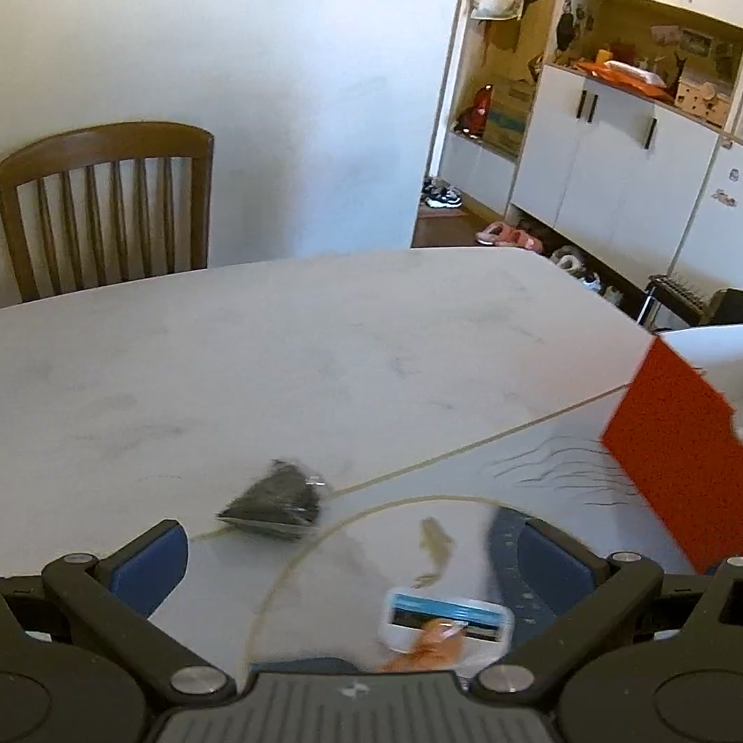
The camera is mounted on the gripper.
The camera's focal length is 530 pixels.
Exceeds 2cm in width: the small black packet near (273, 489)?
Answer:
Yes.
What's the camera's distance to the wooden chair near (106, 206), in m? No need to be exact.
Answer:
Around 0.97m.
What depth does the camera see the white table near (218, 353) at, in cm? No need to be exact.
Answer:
About 42cm.
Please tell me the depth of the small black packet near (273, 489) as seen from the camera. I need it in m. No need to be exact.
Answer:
Somewhere near 0.30m.
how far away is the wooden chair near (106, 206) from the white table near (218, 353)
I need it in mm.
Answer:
The distance is about 783mm.
